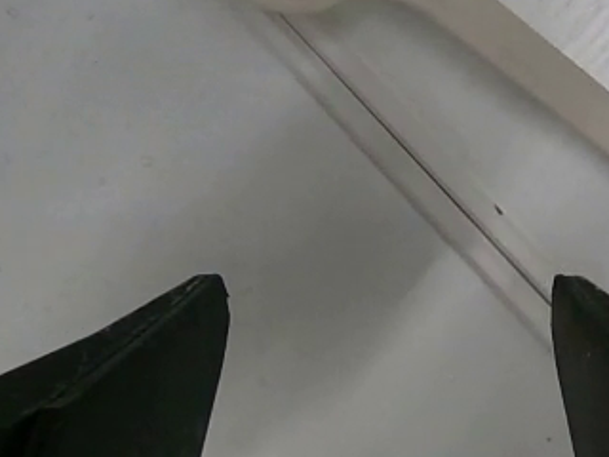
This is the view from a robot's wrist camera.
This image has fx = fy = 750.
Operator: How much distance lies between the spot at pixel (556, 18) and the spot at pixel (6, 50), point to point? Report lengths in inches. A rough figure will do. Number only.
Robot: 5
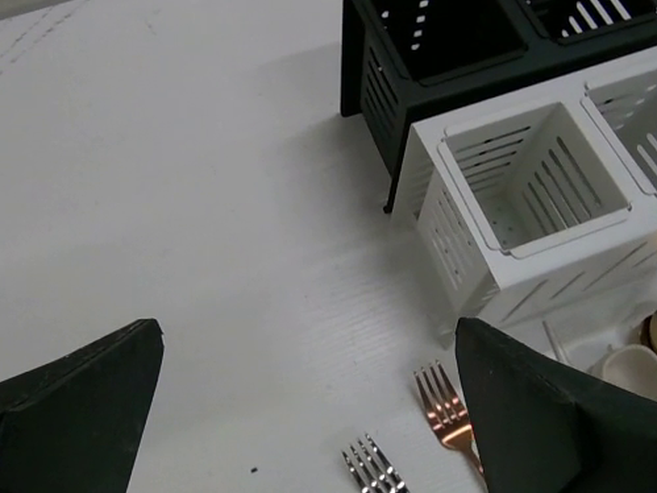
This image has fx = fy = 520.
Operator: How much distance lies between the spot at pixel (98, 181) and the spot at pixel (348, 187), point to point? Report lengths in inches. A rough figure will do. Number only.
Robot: 8
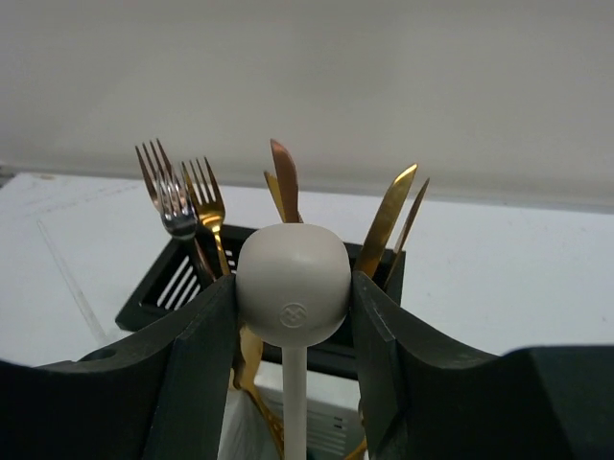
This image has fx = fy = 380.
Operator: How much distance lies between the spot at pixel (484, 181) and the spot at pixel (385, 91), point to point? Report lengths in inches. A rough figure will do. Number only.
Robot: 8
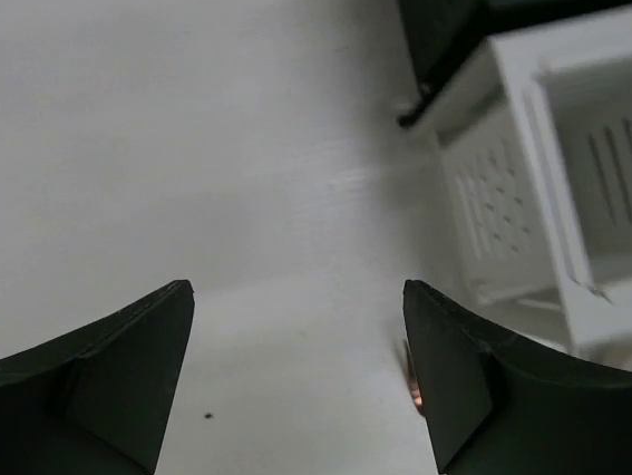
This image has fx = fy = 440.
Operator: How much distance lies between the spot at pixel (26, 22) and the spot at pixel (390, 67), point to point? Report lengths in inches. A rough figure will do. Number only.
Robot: 9
